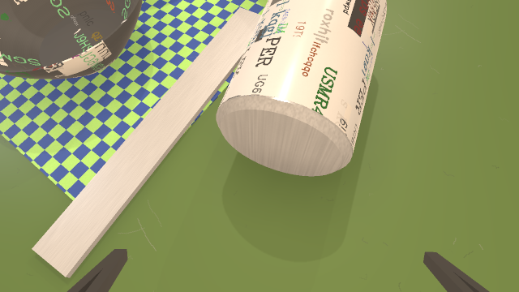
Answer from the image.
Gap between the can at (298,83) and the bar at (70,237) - 22 millimetres
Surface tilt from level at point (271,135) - 90°
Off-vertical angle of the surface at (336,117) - 47°
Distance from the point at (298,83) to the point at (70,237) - 160 millimetres
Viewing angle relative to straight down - 28°
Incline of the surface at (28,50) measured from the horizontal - 48°
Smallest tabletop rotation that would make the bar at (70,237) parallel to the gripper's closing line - 58°
